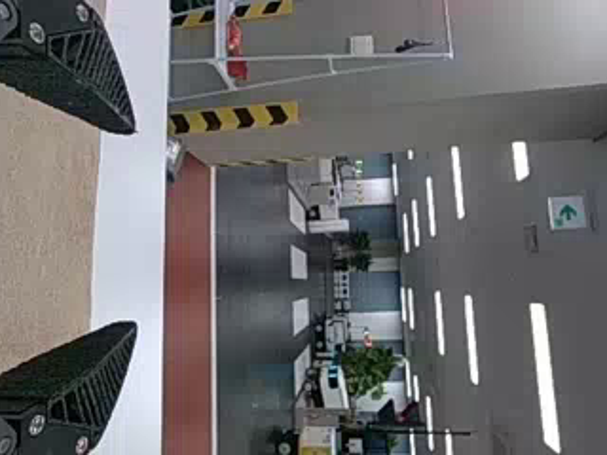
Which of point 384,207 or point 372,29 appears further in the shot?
point 384,207

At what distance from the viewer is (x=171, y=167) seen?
2201 millimetres

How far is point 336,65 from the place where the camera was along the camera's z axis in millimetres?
2227

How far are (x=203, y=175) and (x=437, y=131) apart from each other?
1.688 metres

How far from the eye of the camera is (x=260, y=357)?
14.594ft

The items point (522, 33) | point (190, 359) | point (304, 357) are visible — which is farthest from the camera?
point (304, 357)

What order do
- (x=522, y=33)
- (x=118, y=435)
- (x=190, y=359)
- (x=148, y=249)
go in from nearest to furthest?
1. (x=118, y=435)
2. (x=148, y=249)
3. (x=522, y=33)
4. (x=190, y=359)

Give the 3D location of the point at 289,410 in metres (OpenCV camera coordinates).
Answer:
(-0.210, 2.636, 5.917)

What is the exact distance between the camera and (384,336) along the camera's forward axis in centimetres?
1168.9

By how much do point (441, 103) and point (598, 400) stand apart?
2.409 m

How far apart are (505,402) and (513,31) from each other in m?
4.281

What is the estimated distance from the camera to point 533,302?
12.805 feet

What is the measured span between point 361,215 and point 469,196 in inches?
244.19

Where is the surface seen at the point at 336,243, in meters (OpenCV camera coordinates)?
(0.965, 0.474, 12.180)

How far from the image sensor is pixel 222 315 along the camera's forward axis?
3.352 metres

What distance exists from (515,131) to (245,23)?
1770mm

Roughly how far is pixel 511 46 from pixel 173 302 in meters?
2.319

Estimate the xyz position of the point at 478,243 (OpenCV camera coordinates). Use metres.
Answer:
(2.364, 0.218, 5.601)

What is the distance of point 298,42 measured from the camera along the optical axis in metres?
2.279

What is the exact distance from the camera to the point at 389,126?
95.22 inches

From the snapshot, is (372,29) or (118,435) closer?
(118,435)

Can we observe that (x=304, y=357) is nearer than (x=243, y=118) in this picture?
No

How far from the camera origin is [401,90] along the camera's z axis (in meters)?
2.148
